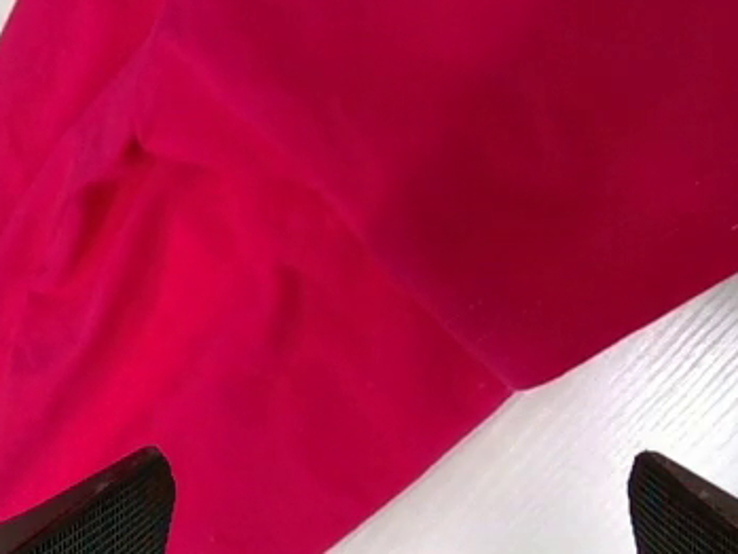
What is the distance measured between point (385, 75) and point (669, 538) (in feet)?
0.400

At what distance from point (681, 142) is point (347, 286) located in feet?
0.294

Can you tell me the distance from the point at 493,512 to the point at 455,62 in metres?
0.126

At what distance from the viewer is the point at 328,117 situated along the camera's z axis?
205mm

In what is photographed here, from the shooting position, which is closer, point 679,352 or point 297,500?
point 679,352

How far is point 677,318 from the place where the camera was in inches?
7.81

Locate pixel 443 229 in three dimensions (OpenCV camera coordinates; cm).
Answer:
(1.8, -1.1, 19.8)

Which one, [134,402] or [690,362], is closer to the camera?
[690,362]

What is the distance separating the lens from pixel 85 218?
236 millimetres

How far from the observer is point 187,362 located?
24.6 centimetres

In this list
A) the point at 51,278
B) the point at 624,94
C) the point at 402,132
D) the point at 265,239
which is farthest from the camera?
the point at 51,278

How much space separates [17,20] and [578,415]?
7.22 inches

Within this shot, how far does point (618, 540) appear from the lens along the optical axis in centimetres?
22.3

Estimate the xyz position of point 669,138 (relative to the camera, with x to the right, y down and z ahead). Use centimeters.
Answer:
(6.4, -2.9, 17.7)

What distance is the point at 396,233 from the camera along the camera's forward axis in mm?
202

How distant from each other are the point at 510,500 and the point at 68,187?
150mm

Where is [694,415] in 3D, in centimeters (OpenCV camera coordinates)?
(8.3, 3.5, 20.4)

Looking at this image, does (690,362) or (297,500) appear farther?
(297,500)

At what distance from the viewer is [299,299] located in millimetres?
227

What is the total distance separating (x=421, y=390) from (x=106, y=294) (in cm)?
9.6

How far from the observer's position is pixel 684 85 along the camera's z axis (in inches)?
6.82

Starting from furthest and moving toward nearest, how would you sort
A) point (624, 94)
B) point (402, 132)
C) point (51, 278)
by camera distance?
point (51, 278) > point (402, 132) > point (624, 94)

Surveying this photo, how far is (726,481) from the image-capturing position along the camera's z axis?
206mm
